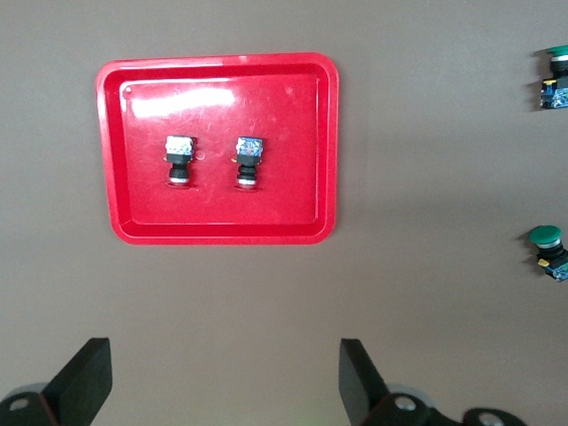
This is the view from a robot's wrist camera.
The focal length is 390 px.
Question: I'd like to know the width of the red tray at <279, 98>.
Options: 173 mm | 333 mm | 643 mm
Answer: 333 mm

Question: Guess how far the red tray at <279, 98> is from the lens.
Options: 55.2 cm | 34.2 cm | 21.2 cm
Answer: 55.2 cm

